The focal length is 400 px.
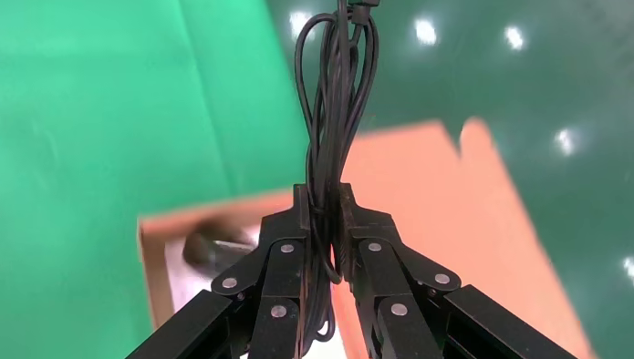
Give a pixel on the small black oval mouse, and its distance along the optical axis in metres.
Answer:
(213, 249), 0.342 metres

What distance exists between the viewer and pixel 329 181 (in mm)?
143

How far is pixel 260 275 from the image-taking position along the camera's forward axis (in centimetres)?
10.2

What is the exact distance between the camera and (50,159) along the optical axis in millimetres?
322

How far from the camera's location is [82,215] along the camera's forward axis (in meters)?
0.319

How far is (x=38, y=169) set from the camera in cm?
31.6

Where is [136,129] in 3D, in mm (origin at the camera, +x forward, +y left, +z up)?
(363, 168, 46)

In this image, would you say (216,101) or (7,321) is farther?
(216,101)

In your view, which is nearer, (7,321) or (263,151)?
(7,321)

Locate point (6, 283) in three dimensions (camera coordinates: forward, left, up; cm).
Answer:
(28.0, 23.1, -7.8)

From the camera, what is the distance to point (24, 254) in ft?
0.956

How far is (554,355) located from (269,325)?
57 millimetres

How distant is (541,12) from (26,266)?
0.648 m

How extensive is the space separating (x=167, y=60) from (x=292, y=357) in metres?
0.393

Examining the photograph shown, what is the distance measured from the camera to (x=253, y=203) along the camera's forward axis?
371mm

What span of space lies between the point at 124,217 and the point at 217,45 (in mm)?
214

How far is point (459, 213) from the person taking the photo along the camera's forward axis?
0.382m
